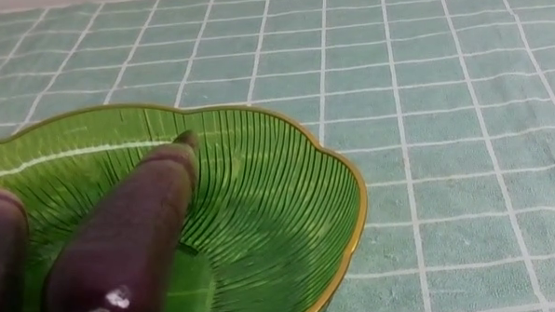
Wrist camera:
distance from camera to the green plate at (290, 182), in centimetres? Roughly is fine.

43 cm

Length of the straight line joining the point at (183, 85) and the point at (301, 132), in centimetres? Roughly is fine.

20 cm

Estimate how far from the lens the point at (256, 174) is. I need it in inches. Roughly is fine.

18 in

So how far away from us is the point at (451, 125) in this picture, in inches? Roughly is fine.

20 in

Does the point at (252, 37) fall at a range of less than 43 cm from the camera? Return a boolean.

False

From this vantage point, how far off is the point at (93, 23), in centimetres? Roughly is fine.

75 cm

